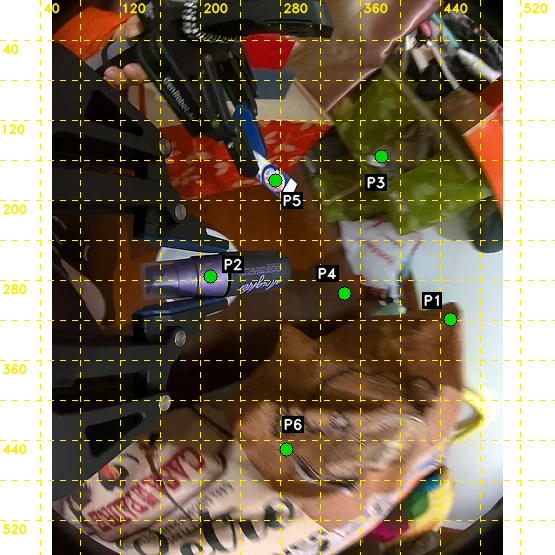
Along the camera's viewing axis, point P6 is 0.19m out.
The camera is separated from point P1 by 0.29m.
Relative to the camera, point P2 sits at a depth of 0.10m.
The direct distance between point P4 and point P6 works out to 0.67m.
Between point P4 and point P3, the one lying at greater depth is point P4.
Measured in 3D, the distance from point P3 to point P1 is 0.43m.
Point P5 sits 0.19m from the camera.
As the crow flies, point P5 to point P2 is 0.12m.
